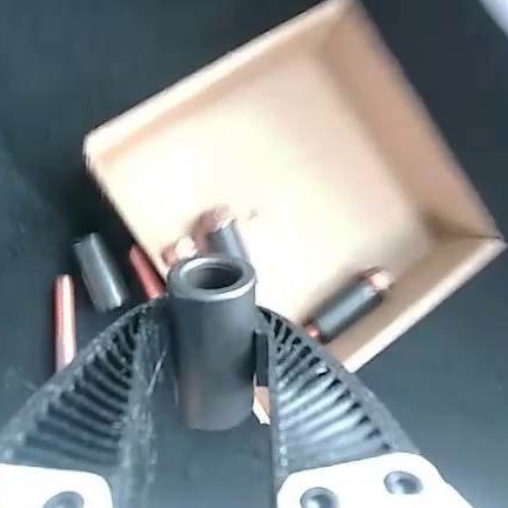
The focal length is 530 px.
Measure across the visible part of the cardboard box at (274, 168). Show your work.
Actual span ~ 16.6 cm
Endpoints: (211, 64), (383, 347)
Span in the image = sqrt((383 - 211)**2 + (347 - 64)**2) = 331 px
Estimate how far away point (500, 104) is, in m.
0.347
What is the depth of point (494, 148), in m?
0.344
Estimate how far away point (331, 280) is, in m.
0.307
